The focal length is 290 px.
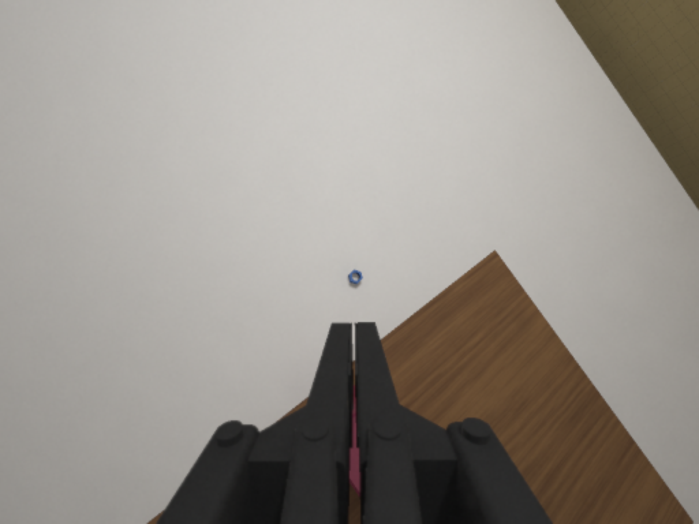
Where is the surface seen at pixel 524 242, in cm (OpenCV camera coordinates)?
(16.5, -1.9, 27.2)

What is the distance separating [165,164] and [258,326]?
0.451 ft

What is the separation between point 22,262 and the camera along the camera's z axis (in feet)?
0.58

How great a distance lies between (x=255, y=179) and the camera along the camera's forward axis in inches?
8.89

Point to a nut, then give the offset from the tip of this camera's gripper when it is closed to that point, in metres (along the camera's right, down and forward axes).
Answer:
(351, 279), offset (0.000, -0.019, 0.112)

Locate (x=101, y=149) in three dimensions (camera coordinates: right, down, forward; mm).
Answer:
(-175, -80, 205)

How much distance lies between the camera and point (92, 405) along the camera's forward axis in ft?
0.55

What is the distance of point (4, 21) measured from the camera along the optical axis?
0.693 ft

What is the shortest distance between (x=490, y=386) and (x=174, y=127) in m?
0.32

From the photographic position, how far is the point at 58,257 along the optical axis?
0.18 m

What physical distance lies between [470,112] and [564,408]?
0.935 ft

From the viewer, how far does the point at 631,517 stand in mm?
227

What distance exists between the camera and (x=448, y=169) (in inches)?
10.72

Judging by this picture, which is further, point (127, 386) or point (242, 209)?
point (242, 209)

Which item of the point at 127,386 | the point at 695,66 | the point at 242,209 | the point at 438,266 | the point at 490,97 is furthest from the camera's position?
the point at 695,66

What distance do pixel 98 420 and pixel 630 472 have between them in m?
0.39

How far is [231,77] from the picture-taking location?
24.3 centimetres

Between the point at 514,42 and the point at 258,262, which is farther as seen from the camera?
the point at 514,42
